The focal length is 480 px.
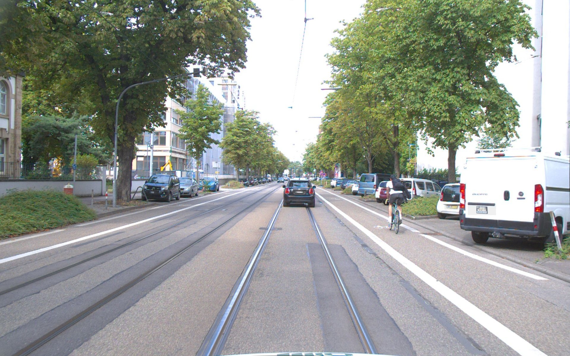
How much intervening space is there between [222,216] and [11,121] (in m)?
20.9

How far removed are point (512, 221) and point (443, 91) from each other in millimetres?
10441

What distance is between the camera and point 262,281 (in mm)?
7036

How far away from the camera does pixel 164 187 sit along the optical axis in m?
29.2

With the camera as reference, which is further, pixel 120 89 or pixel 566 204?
pixel 120 89

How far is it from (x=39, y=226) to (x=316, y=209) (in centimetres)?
1266

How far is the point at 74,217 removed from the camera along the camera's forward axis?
55.2 ft

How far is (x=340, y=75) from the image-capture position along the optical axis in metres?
34.7

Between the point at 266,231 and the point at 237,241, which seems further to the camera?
the point at 266,231

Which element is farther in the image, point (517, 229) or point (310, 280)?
point (517, 229)

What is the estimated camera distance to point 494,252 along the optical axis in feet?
36.5

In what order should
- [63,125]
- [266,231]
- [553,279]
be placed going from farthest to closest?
[63,125] → [266,231] → [553,279]

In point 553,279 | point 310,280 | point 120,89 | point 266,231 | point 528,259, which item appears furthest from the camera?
point 120,89

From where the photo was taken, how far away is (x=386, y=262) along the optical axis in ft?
29.8

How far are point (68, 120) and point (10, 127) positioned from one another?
24.6 feet

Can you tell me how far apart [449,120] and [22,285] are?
17340 mm

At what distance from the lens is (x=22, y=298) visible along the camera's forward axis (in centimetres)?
589

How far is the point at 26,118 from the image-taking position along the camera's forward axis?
3954cm

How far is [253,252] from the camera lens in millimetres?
9799

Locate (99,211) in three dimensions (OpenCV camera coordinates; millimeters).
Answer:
(-7365, 1342, 18555)

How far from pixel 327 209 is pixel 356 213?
2.05 m

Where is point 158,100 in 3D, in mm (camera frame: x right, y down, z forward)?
(-7180, -3877, 26179)

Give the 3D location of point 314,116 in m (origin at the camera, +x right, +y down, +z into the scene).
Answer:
(3.18, -7.07, 61.00)
